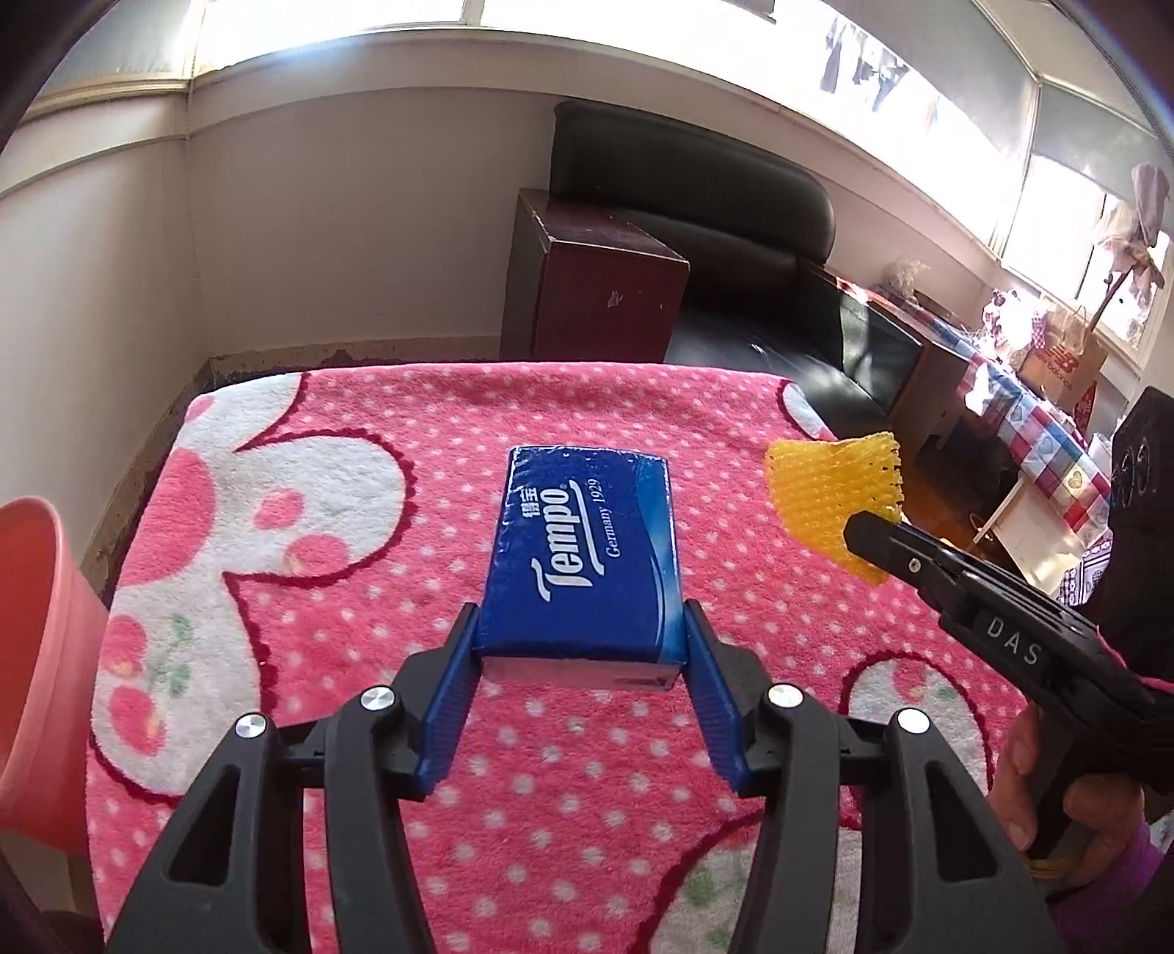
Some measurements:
[request] Planning a pinch grasp on the blue Tempo tissue pack: how wide is it?
[reply] 5.1 cm
